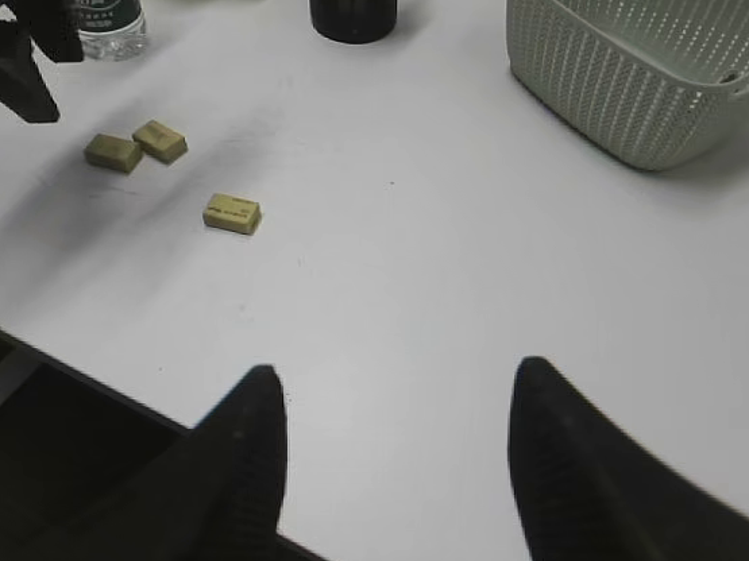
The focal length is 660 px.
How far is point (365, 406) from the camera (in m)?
0.369
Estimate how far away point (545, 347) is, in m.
0.400
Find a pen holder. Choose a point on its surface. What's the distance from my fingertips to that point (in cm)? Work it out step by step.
Where the fingertips would meet: at (401, 413), depth ~ 12.1 cm
Pen holder: at (354, 6), depth ~ 56.0 cm
Forward = object depth - fingertip depth = 56.0 - 12.1 = 43.9 cm
Right of the fingertips ~ -4.4 cm
Down from the fingertips ~ -25.2 cm
Total distance = sqrt(forward**2 + right**2 + down**2) = sqrt(43.9**2 + (-4.4)**2 + (-25.2)**2) = 50.8 cm
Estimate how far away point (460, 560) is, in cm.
32.3
